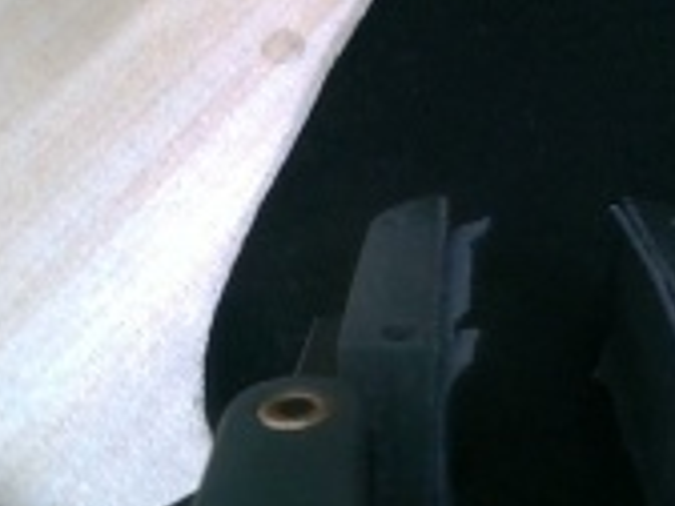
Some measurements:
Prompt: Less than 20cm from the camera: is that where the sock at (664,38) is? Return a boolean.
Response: True

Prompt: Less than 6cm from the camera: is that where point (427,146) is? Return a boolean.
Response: False

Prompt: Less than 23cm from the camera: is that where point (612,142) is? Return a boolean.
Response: True

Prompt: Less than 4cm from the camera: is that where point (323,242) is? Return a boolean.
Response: False

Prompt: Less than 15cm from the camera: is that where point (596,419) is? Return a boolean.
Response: True

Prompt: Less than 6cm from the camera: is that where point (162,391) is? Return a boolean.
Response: False

